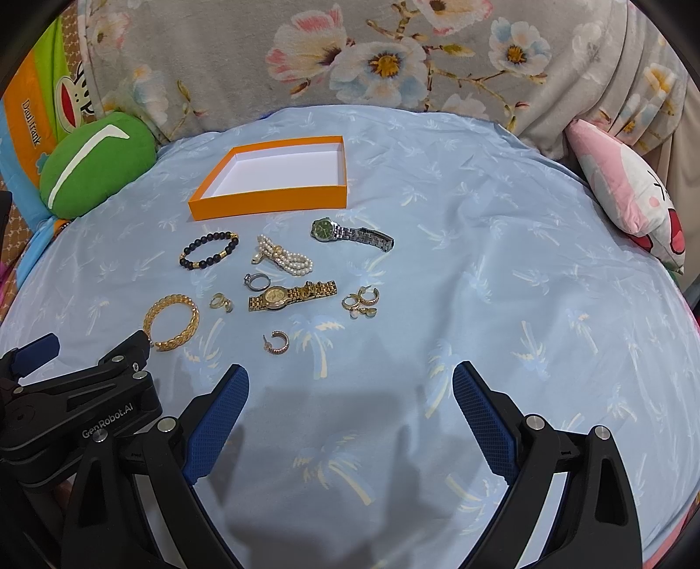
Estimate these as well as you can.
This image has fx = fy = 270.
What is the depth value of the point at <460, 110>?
The point at <460, 110> sits about 518 millimeters away.
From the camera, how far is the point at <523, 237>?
Its depth is about 297 millimeters.
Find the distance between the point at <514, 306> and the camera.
221 millimeters from the camera.
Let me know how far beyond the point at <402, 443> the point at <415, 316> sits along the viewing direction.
67 millimeters more distance.
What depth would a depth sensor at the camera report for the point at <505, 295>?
229 millimeters or so.
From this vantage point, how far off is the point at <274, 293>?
224 millimeters.
